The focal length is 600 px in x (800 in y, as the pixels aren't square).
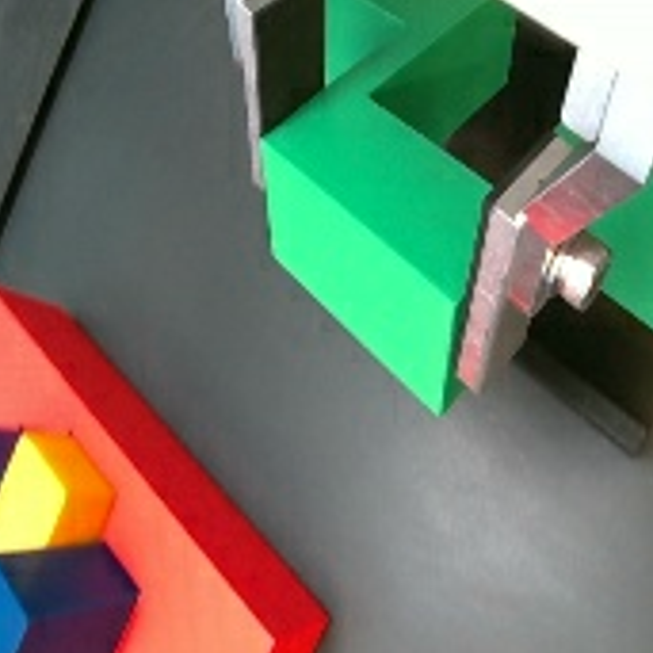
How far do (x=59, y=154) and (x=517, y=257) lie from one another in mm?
376

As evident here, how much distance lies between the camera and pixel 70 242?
1.286ft

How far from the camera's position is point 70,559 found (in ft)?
0.830

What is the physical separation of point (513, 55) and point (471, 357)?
0.502 ft

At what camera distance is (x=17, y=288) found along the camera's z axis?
0.411m

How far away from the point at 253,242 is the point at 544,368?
0.172 meters

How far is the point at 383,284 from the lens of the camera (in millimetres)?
145

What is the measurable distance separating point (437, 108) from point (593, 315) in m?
0.097

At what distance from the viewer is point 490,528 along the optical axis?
250 millimetres

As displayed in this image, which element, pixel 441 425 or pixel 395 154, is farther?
pixel 441 425

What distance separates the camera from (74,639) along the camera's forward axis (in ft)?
0.780

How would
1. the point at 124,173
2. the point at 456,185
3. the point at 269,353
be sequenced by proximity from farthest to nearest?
the point at 124,173
the point at 269,353
the point at 456,185

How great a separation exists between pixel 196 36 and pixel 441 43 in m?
0.222

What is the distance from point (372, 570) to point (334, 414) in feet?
0.192

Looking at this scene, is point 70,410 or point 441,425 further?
point 70,410

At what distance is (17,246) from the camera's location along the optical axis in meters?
0.416

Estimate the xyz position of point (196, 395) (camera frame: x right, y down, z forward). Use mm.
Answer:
(-71, 29, 329)

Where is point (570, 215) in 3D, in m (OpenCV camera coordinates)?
(0.044, -0.015, 0.106)

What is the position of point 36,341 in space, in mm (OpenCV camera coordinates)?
(-152, 6, 317)

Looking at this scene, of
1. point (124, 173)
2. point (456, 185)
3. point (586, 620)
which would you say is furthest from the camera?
point (124, 173)

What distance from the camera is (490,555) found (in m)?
0.249

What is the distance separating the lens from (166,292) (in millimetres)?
349

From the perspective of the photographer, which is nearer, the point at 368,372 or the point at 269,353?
the point at 368,372
